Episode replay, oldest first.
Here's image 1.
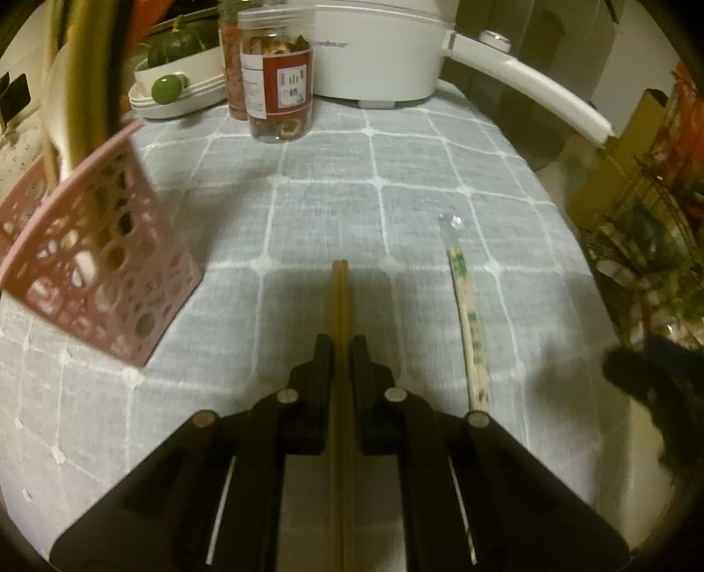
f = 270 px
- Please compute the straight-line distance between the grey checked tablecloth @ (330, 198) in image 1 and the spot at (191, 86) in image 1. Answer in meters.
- 0.200 m
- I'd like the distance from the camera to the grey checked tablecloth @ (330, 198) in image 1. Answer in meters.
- 0.175 m
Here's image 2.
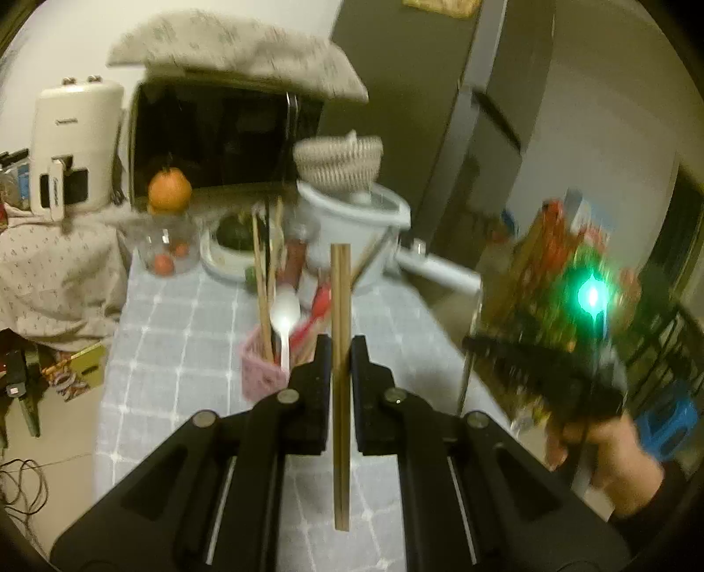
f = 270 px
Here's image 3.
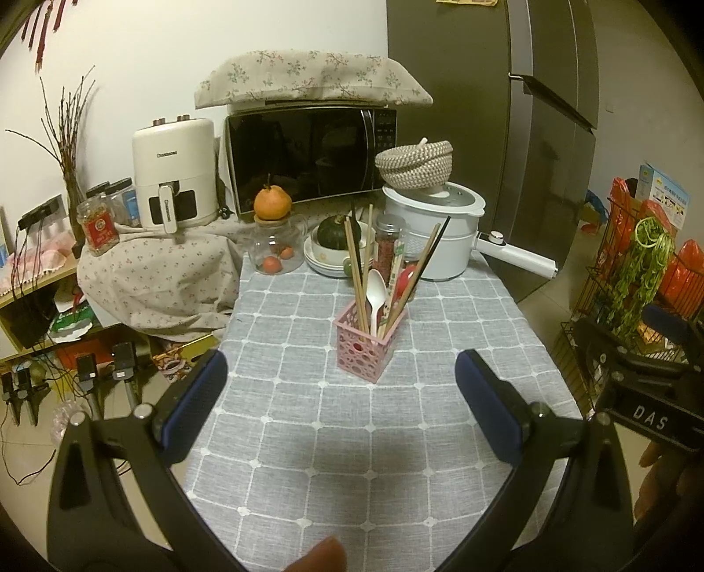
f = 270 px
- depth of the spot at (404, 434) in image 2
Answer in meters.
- 0.063 m
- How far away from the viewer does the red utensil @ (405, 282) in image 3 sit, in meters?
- 0.365 m
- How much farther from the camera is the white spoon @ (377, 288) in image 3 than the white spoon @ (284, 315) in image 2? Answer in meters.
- 0.075 m
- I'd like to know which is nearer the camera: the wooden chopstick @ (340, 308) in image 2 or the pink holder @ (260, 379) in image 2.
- the wooden chopstick
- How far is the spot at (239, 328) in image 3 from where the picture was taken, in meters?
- 0.464 m
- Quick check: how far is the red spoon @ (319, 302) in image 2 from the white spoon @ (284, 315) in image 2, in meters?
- 0.043 m
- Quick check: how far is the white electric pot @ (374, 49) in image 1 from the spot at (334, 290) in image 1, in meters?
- 0.218 m
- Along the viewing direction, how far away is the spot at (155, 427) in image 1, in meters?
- 0.096 m
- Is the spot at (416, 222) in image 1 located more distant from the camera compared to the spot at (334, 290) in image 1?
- yes
